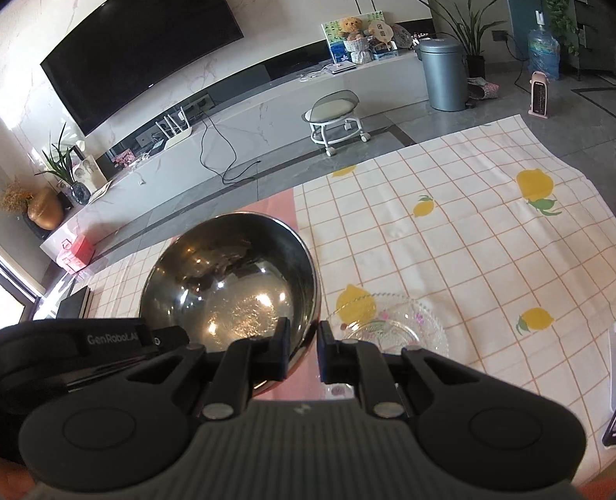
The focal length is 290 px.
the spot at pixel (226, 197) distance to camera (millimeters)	1461
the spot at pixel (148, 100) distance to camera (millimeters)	1468
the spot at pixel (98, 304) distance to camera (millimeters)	555
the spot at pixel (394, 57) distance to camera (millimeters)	1335
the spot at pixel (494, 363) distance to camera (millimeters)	241
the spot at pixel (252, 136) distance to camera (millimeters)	1548
